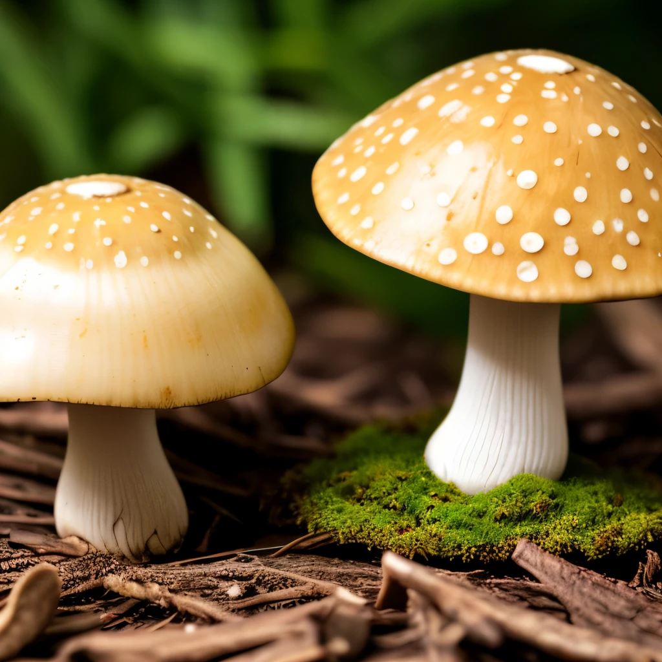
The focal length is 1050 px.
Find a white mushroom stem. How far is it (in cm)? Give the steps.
Position in the image: (504, 400)
Edges: (483, 491), (526, 304)
Apparent span = sqrt((526 - 483)^2 + (491 - 304)^2) = 192 px
True span ≈ 4.8 cm
Depth = focal length * true span / apparent span = 1050 * 4.8 / 192 = 26.2 cm
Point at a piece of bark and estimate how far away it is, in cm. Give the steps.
Position in the image: (51, 544)
Edges: (9, 536), (94, 550)
Apparent span = sqrt((94 - 9)^2 + (550 - 536)^2) = 86 px
True span ≈ 2.1 cm
Depth = focal length * true span / apparent span = 1050 * 2.1 / 86 = 25.6 cm
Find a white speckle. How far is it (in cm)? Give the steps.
Position in the image: (96, 189)
Edges: (64, 189), (126, 188)
Apparent span = sqrt((126 - 64)^2 + (189 - 188)^2) = 62 px
True span ≈ 1.4 cm
Depth = focal length * true span / apparent span = 1050 * 1.4 / 62 = 23.7 cm
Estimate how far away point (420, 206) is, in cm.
23.4
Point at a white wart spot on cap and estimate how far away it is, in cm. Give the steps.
Position in the image: (545, 64)
Edges: (517, 59), (574, 68)
Apparent span = sqrt((574 - 517)^2 + (68 - 59)^2) = 58 px
True span ≈ 1.4 cm
Depth = focal length * true span / apparent span = 1050 * 1.4 / 58 = 25.3 cm
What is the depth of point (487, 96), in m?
0.244
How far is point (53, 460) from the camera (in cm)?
29.8
